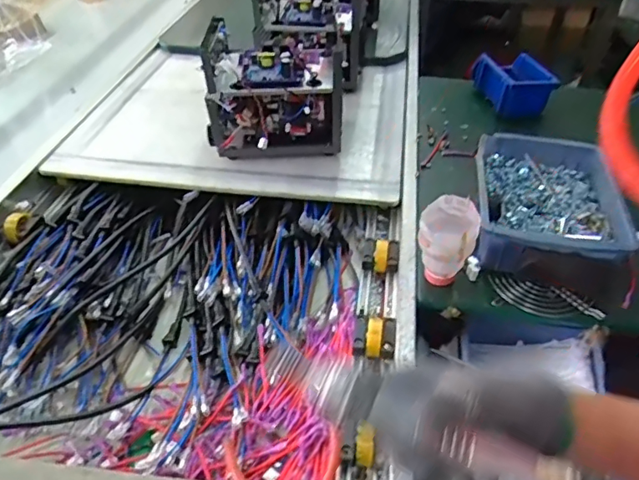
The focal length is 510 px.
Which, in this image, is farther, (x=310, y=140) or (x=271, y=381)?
(x=310, y=140)

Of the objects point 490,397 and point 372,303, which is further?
point 372,303

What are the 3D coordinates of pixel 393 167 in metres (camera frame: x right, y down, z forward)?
(0.124, -0.121, 0.861)

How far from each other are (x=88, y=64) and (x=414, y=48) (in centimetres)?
73.7

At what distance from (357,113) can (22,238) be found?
2.009ft

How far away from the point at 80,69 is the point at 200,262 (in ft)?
2.05

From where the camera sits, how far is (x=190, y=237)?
2.679 feet

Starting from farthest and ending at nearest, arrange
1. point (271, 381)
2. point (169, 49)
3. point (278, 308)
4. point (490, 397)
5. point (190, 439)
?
1. point (169, 49)
2. point (278, 308)
3. point (271, 381)
4. point (190, 439)
5. point (490, 397)

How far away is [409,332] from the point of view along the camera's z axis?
596 mm

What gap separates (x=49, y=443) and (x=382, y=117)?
75.5cm

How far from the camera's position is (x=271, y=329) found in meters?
0.67

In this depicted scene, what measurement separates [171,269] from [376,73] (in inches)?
23.98

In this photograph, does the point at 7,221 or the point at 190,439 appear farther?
the point at 7,221

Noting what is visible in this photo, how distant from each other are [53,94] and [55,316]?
611 mm

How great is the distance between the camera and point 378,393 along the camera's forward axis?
0.36 metres

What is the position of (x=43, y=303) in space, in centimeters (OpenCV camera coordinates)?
(-35.9, 8.3, 68.5)

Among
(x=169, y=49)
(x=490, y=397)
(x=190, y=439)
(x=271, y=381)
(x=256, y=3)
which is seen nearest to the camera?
(x=490, y=397)

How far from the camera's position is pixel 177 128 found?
37.87 inches

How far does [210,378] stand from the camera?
2.085ft

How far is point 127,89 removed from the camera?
3.586ft

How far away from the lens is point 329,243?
784mm

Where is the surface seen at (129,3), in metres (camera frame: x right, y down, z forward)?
(-0.507, -0.632, 1.396)

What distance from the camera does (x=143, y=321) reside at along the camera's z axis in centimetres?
69.7
